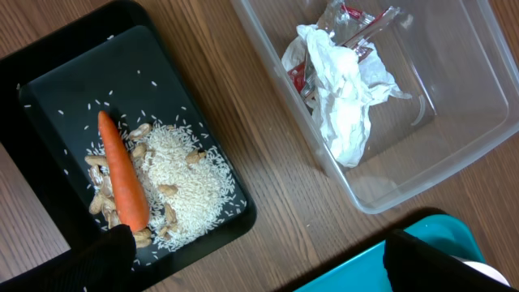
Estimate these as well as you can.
left or right the teal tray at (x=359, y=275) = right
the black tray at (x=79, y=64) distance (gripper tips) (inches) = 12.2
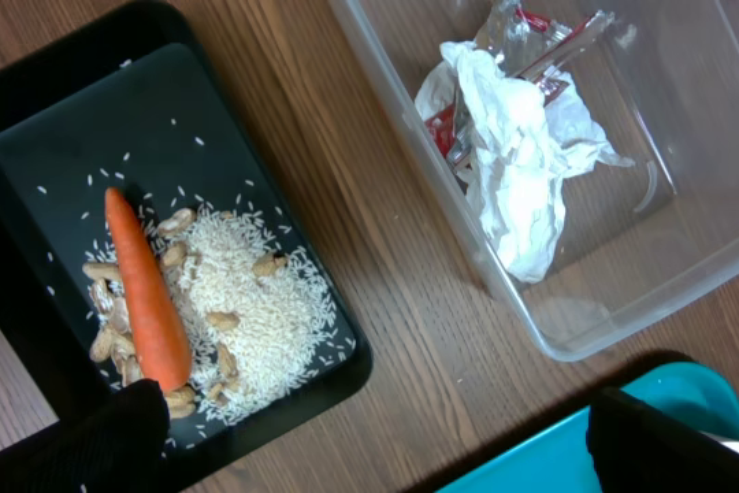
left or right the teal tray at (x=546, y=464) = right
the black tray at (x=44, y=125) distance (gripper tips) (inches) = 12.5
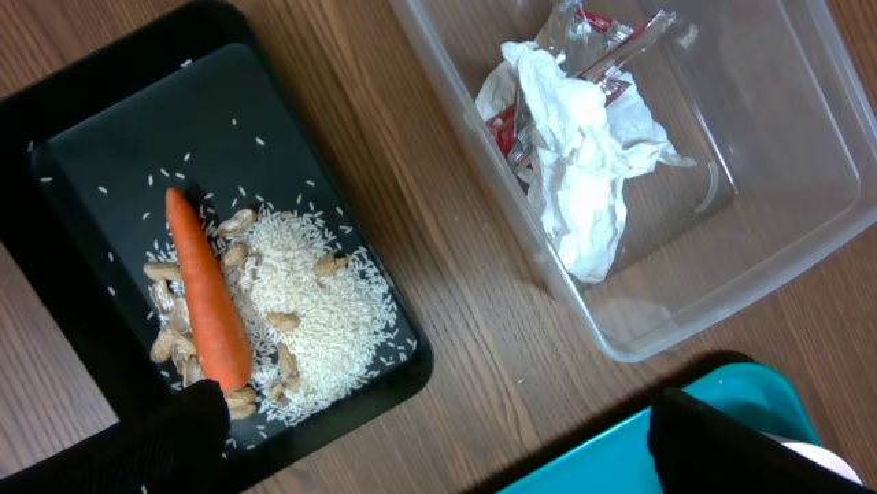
left or right the teal tray at (x=607, y=465) = right
the black tray at (x=104, y=124) distance (gripper tips) (inches) = 12.5
